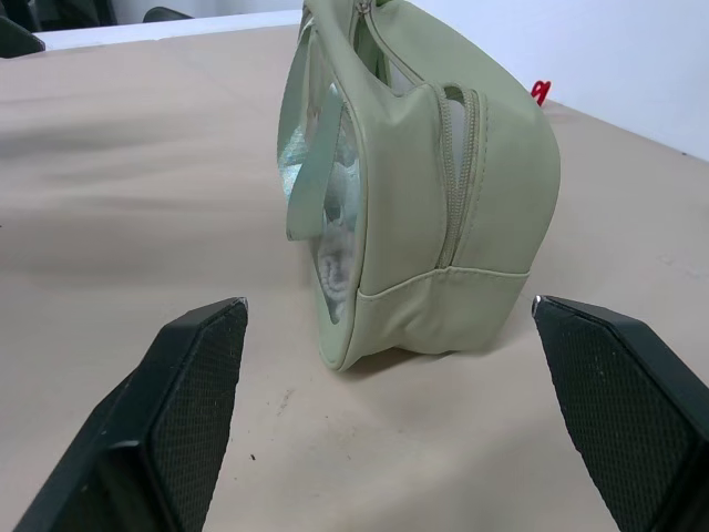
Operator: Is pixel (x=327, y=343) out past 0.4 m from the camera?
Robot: no
